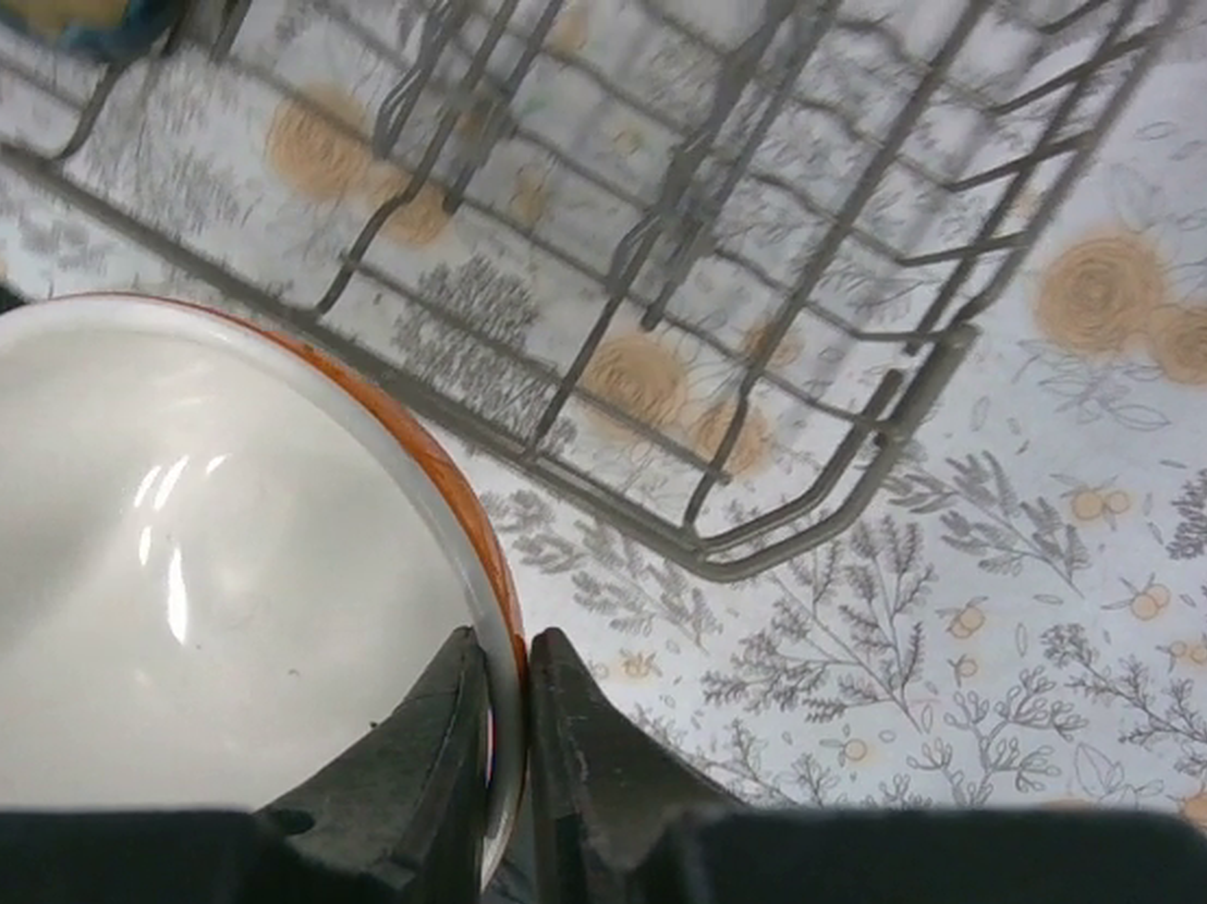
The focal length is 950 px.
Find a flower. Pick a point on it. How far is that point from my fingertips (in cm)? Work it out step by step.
Where the fingertips would meet: at (509, 649), depth ≈ 14.9 cm
Flower: at (1105, 277), depth ≈ 33.9 cm
Ahead = object depth - fingertip depth = 33.9 - 14.9 = 19.0 cm
Right of the fingertips ≈ 21.5 cm
Down from the fingertips ≈ -11.1 cm
Distance = √(ahead² + right² + down²) = √(19.0² + 21.5² + (-11.1)²) = 30.8 cm
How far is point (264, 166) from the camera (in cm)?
35.0
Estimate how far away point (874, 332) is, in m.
0.35
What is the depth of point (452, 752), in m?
0.09
